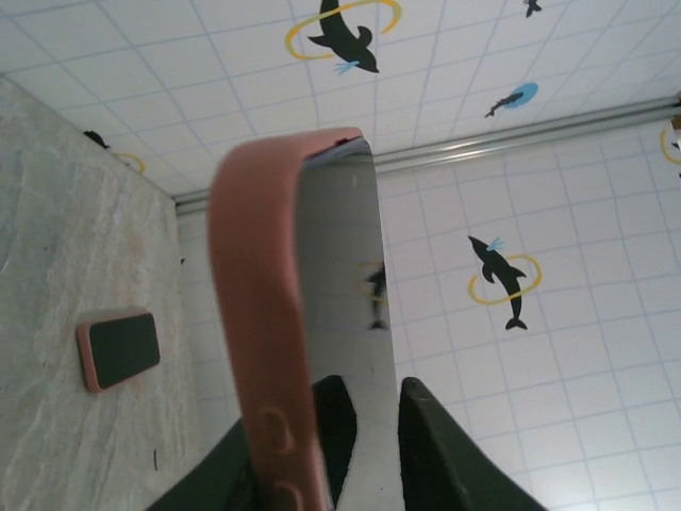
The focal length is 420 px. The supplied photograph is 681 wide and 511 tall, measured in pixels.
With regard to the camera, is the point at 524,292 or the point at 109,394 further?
the point at 524,292

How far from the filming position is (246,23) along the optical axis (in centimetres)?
41.8

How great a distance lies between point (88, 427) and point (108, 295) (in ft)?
0.49

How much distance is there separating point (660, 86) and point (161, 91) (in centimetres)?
81.3

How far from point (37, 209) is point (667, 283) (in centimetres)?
94.6

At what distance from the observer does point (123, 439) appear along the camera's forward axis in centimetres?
46.6

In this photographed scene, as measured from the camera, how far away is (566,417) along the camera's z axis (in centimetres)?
70.9

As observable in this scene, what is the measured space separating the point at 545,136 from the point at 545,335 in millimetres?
364

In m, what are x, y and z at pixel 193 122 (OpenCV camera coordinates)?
(-0.200, -0.184, 0.568)

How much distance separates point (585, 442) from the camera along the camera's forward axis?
0.70 meters

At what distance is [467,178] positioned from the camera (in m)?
0.79

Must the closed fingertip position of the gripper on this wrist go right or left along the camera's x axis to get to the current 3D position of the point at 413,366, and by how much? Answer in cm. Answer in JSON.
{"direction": "right", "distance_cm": 13.0}

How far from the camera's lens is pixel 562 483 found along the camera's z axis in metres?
0.69

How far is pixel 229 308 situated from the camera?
55 mm

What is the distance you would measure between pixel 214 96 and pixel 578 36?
18.85 inches

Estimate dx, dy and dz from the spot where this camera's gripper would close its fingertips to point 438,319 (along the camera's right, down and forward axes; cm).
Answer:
(17.7, 7.9, 65.4)

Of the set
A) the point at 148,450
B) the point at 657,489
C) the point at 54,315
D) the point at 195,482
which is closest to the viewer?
the point at 195,482

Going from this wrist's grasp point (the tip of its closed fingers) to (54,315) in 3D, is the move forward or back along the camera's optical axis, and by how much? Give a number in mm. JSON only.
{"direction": "forward", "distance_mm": 301}

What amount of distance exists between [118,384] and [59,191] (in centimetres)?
22.5

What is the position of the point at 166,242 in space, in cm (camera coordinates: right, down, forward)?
(-28.2, -2.5, 67.8)

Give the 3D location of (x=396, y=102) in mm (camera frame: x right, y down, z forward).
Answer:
(84, -229, 616)

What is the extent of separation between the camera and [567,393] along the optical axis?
716 millimetres

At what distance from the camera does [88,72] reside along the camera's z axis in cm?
43.9

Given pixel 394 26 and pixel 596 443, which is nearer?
pixel 394 26

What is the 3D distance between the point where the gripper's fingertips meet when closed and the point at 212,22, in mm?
429

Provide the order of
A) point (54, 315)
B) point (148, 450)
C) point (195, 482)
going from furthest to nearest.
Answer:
1. point (148, 450)
2. point (54, 315)
3. point (195, 482)

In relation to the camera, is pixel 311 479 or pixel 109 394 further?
pixel 109 394
